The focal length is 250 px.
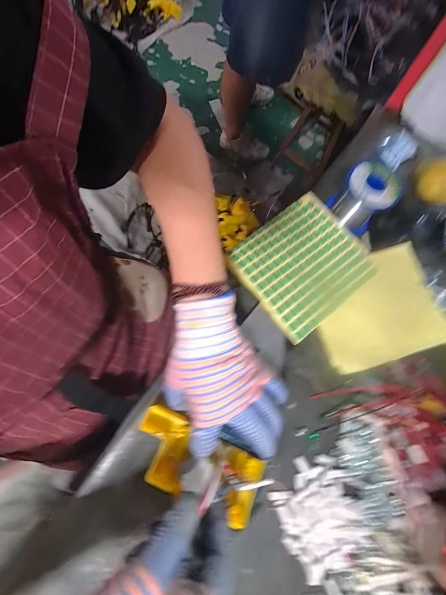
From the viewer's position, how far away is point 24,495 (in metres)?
0.842

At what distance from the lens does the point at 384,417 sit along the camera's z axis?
0.900 ft

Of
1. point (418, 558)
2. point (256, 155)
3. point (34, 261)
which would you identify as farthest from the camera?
point (256, 155)

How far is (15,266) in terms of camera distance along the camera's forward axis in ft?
0.588

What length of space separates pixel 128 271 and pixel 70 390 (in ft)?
0.596

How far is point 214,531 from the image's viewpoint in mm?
195

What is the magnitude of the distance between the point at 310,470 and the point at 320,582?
0.096 m

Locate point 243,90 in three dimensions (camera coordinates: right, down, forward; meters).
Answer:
(0.096, -0.958, 1.142)

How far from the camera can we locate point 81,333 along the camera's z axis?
0.825 ft

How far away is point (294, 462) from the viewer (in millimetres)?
264

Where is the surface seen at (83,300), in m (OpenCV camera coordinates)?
(-0.138, 0.003, 0.243)

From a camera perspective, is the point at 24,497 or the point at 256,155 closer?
the point at 24,497

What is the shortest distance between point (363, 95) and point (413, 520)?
609 mm

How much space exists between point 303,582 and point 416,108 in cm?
66.1

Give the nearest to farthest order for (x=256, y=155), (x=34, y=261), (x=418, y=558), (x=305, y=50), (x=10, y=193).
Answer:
(x=10, y=193), (x=34, y=261), (x=418, y=558), (x=305, y=50), (x=256, y=155)

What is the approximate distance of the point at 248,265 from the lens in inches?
11.95

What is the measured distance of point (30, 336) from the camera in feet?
0.685

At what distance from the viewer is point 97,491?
25.2cm

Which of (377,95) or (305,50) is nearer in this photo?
(377,95)

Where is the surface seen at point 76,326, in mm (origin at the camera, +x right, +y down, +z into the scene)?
(-146, 29, 244)

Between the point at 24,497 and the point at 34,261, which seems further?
the point at 24,497

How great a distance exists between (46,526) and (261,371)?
1.098m

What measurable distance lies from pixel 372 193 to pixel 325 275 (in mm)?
105
